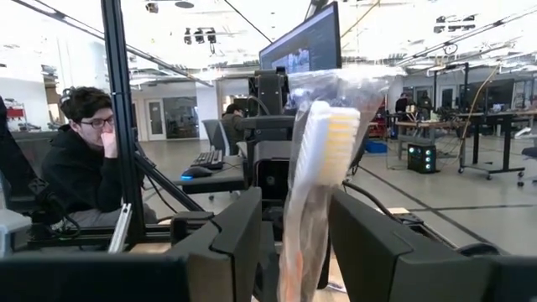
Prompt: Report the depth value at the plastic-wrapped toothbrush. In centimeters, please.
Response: 9.4 centimeters

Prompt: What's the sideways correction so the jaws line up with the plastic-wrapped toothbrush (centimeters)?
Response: right 1.1 centimeters

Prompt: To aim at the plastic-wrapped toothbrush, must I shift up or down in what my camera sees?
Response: up

